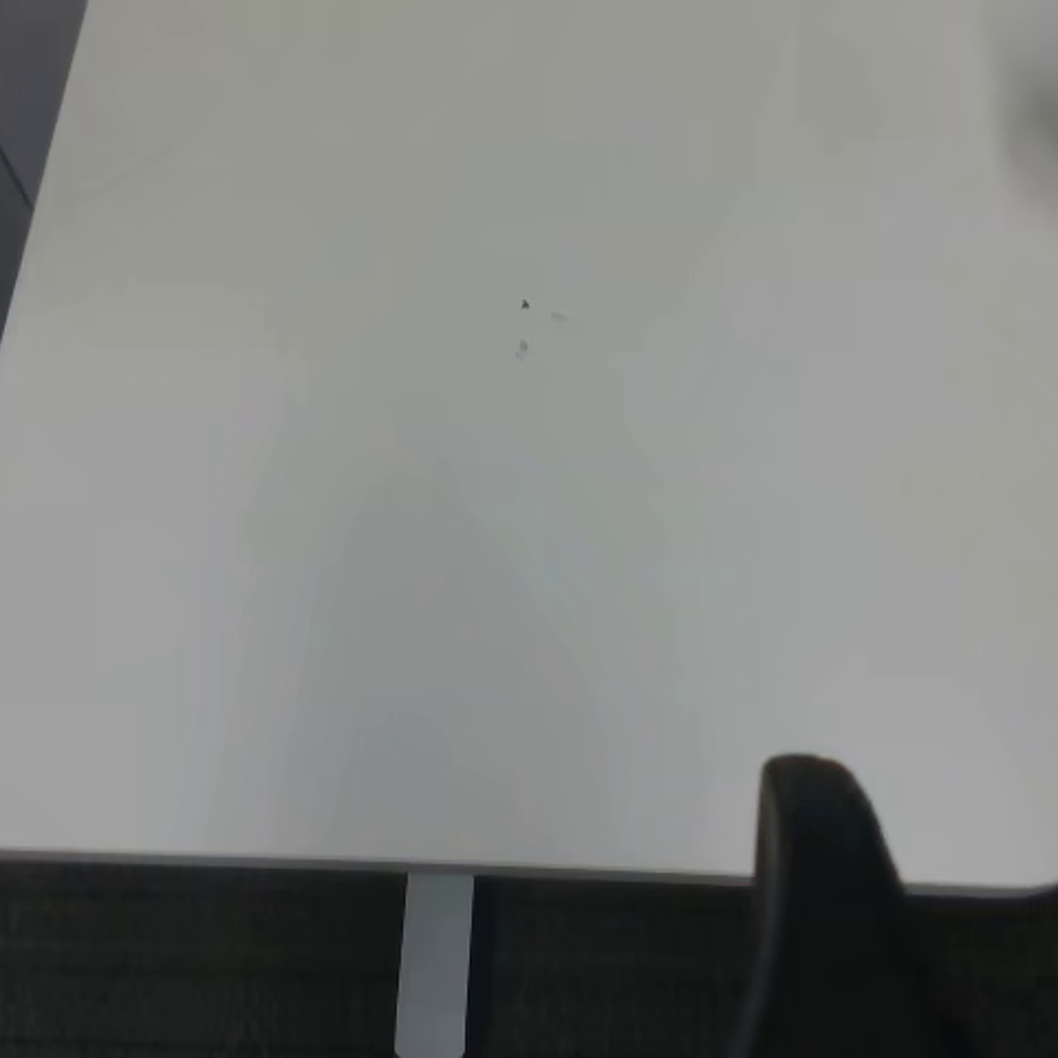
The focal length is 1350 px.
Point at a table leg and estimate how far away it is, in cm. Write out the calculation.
Location: (424, 915)
Edges: (403, 964), (469, 968)
Size in pixels = √((469 − 403)² + (968 − 964)²) = 66 px
True size ≈ 6.3 cm
Depth = focal length × true size / size in pixels = 1350 × 6.3 / 66 = 128.9 cm
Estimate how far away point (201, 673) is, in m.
0.503
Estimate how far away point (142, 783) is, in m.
0.487
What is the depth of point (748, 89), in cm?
61.3
